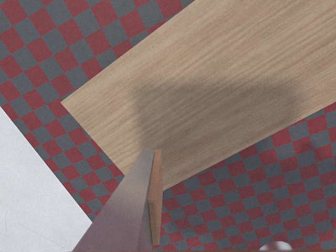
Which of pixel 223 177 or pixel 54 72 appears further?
pixel 223 177

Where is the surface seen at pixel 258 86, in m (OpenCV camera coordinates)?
(0.034, -0.015, 0.078)

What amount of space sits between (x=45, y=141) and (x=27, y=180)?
0.124 ft

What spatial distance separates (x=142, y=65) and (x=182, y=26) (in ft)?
0.06

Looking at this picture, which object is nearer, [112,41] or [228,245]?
[112,41]

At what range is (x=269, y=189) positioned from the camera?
0.14 meters

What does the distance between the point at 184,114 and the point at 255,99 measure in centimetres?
2.7

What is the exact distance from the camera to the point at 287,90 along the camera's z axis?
0.257ft

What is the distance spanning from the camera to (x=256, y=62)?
0.07 m

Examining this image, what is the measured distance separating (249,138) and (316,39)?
0.04 meters

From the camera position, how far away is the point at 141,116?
8.5 centimetres

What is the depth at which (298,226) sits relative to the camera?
156mm

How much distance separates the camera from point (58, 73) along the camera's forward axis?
0.393 feet

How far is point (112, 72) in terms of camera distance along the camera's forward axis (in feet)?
0.26

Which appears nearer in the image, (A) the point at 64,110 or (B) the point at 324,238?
(A) the point at 64,110

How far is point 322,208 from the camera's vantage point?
5.86 inches

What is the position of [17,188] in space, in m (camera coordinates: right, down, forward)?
(-0.110, 0.046, 0.154)
